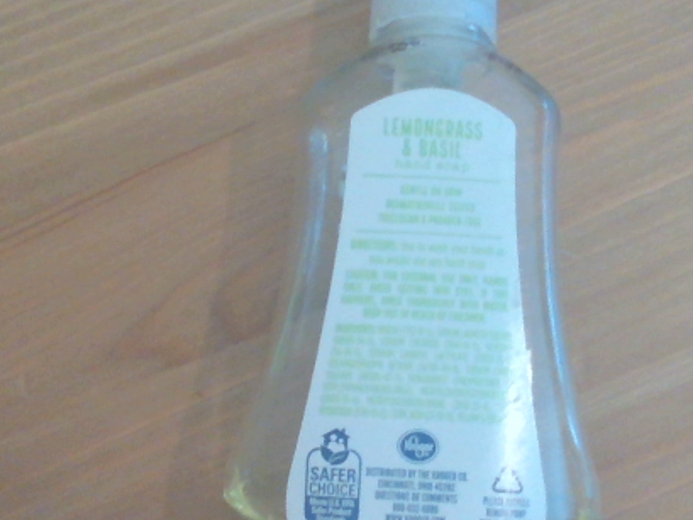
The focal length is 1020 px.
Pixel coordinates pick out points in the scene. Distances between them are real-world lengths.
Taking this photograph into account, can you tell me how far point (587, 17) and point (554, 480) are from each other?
11.4 centimetres

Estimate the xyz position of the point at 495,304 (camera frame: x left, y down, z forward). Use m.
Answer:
(-0.029, 0.009, 0.198)

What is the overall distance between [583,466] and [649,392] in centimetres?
3.7

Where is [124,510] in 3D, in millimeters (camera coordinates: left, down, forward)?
(49, 55, 224)

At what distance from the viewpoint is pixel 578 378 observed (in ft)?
0.754

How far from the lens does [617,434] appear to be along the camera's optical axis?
0.747 ft

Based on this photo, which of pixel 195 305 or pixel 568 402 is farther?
pixel 195 305

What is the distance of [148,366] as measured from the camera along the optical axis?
230 millimetres

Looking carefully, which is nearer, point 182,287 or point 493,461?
point 493,461

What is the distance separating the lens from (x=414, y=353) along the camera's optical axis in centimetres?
19.5

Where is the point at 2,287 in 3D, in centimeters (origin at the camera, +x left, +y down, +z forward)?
(7.8, 0.6, 23.3)

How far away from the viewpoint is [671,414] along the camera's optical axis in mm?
229

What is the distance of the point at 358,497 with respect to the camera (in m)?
0.190

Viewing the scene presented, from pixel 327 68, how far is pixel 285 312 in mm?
67

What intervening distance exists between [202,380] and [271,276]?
28 millimetres

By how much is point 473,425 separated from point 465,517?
0.056 feet

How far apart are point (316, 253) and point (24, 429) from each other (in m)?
0.079

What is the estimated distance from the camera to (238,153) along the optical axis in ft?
0.786

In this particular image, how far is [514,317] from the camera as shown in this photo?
0.198 meters

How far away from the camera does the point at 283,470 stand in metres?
0.194
